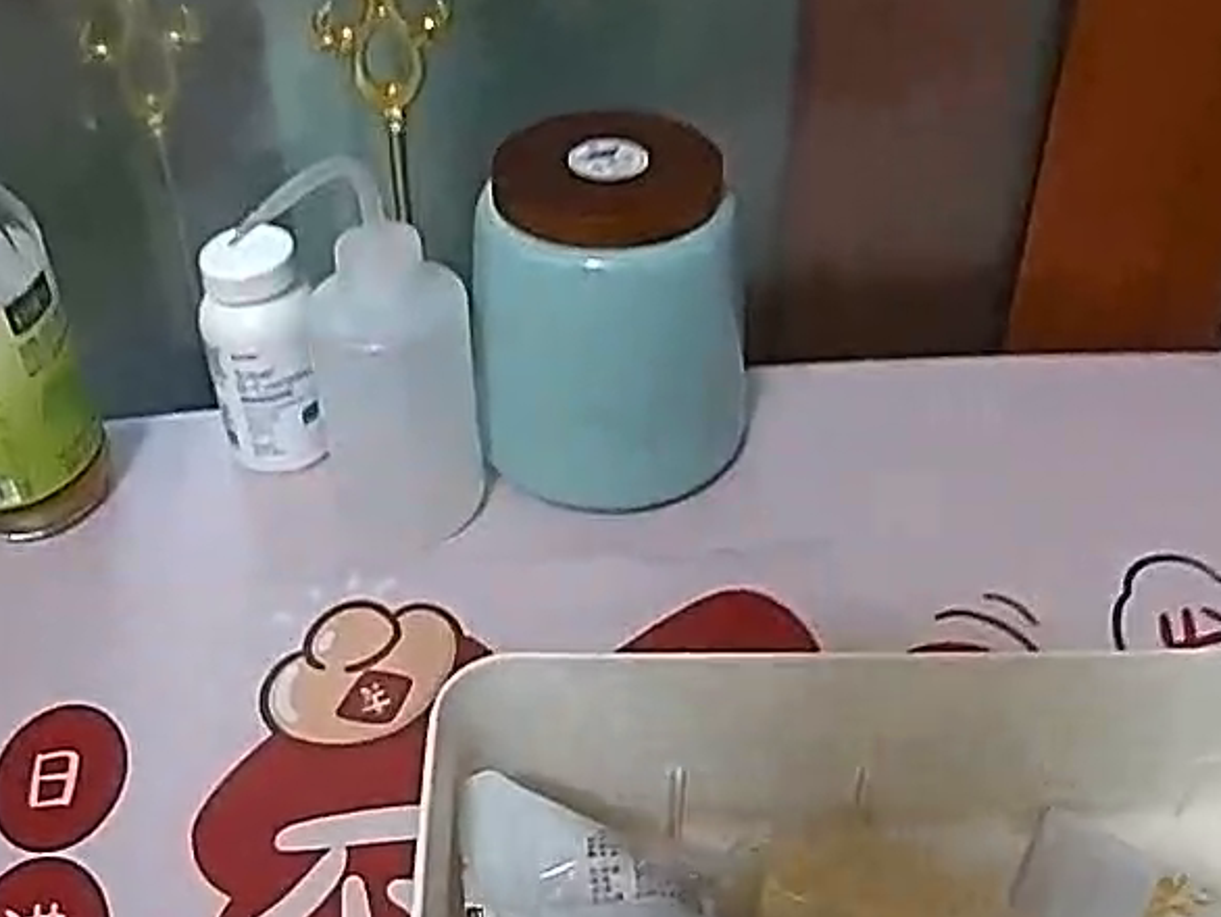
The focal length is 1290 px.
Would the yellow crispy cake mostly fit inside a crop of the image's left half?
No.
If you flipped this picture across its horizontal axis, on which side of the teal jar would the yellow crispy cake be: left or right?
Right.
